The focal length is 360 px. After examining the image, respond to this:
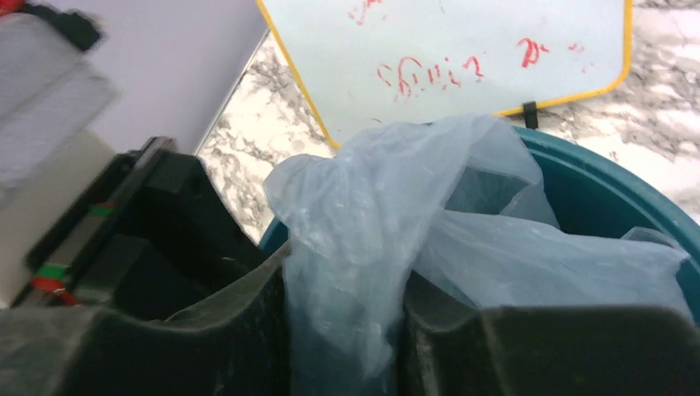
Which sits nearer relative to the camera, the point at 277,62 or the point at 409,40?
the point at 409,40

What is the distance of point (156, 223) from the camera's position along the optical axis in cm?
13.3

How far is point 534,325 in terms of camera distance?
0.106ft

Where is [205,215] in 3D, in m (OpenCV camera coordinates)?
(-0.056, 0.006, 0.136)

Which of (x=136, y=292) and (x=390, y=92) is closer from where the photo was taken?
(x=136, y=292)

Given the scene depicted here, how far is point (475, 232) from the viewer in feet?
0.386

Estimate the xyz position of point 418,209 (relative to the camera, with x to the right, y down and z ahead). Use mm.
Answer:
(20, 3, 105)

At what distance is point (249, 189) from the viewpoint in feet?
1.988

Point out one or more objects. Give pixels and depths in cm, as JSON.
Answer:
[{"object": "bag", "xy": [371, 214], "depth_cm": 10.2}]

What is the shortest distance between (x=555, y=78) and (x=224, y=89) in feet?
1.906

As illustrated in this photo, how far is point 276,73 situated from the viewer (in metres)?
0.627

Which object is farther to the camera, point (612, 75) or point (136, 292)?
point (612, 75)

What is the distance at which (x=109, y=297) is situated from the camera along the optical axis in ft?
0.317

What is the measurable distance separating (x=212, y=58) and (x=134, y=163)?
1.998 feet

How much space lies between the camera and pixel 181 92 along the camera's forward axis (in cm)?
64.9

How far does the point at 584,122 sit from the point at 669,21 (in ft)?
0.429

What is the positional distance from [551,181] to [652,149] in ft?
0.924

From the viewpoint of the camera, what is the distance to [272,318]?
94mm
